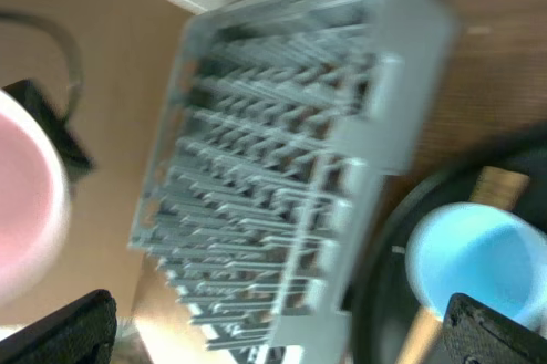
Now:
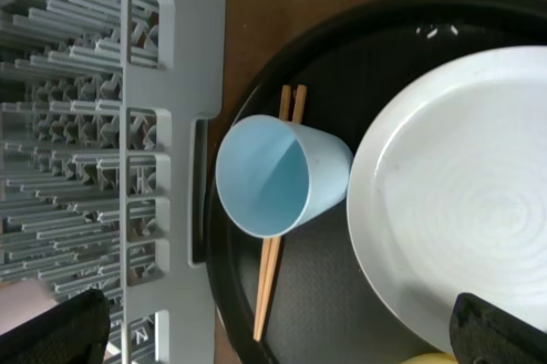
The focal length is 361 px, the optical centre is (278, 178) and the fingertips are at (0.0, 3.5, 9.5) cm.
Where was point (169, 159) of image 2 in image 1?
[353, 207]
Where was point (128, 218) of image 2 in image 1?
[299, 251]
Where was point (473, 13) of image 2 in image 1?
out of view
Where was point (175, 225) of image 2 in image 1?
[335, 269]
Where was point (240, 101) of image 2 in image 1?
[434, 167]
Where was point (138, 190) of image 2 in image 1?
[312, 227]
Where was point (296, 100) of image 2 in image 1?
[505, 185]
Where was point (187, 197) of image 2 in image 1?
[349, 246]
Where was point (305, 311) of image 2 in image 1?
out of view
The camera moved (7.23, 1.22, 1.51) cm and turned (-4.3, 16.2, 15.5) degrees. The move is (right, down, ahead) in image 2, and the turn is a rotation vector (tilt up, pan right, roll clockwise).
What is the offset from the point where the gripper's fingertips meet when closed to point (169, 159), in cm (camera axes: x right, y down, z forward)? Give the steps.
In image 1: (353, 207)
Lens distortion: small
With the camera's turn undone = (353, 207) rotated by (4.3, -16.2, -15.5) degrees = (252, 173)
Parallax in x = 252 − 169 = 83 px
Pixels from centre = 252 − 278 = -26 px
Depth = (focal length × move right − pixels from centre × move ahead) ÷ parallax = (361 × 7.23 − (-26) × 1.51) ÷ 83 = (2610.03 − (-39.26)) ÷ 83 = 2649.29 ÷ 83 = 31.9 cm
Right of the camera = (x − centre x) × depth ÷ focal length = (169 − 278) × 31.9 ÷ 361 = -9.6 cm
Down from the camera = (y − centre y) × depth ÷ focal length = (159 − 178) × 31.9 ÷ 361 = -1.7 cm
From the fingertips = (right, down, depth) − fingertips = (-9.6, -1.7, 31.9) − (0.0, 3.5, 9.5) = (-9.6, -5.2, 22.4) cm
Is that point where the fingertips would close? no
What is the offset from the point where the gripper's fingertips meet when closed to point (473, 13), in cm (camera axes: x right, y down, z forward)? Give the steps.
In image 1: out of view, so can't triangulate
Depth ≈ 21.4 cm
Right of the camera ≈ 11.7 cm
Down from the camera ≈ -9.9 cm
From the fingertips = (right, down, depth) − fingertips = (11.7, -9.9, 21.4) − (0.0, 3.5, 9.5) = (11.7, -13.4, 11.9) cm
Is that point where the fingertips would close? no
